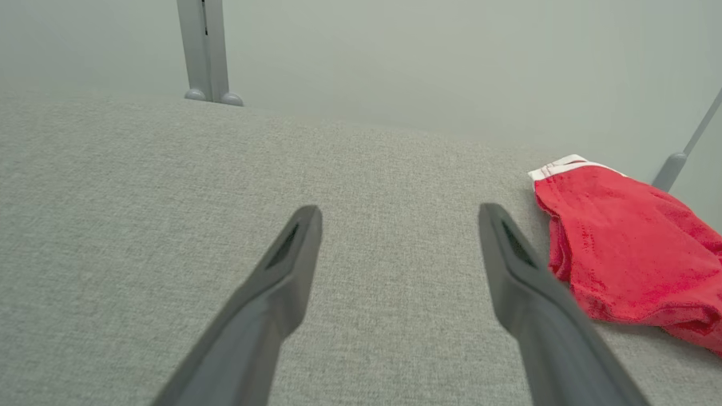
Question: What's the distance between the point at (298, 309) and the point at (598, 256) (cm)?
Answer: 22.7

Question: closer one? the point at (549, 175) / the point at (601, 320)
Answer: point at (601, 320)

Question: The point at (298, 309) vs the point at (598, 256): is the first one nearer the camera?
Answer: Yes

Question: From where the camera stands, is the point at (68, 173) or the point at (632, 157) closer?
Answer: point at (68, 173)

